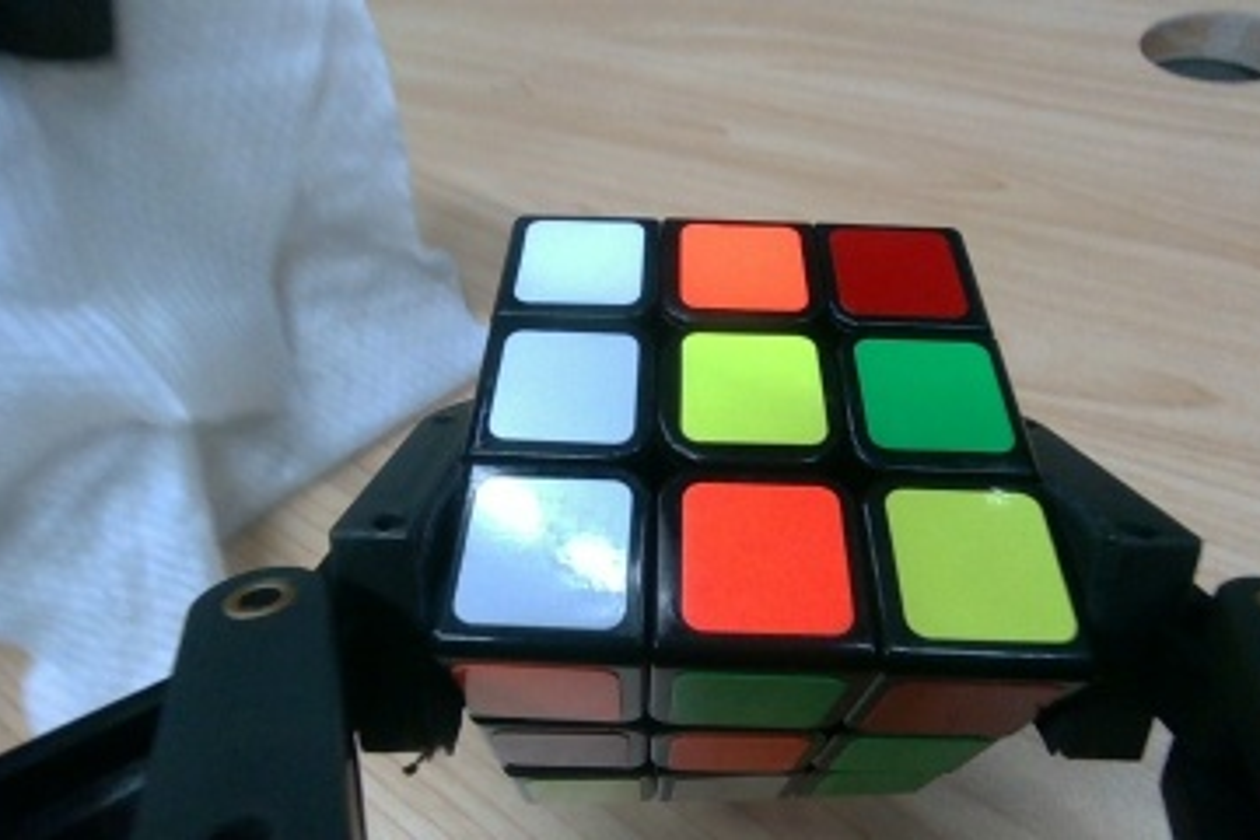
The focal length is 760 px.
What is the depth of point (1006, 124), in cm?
25.5
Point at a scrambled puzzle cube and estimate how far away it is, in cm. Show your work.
Location: (754, 435)
Endpoints: (460, 509), (1044, 509)
Apparent size = 1044 − 460 = 584 px
Real size ≈ 5.0 cm
Depth = focal length × real size ÷ apparent size = 760 × 5.0 ÷ 584 = 6.5 cm
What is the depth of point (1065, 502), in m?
0.066
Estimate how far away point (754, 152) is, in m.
0.268
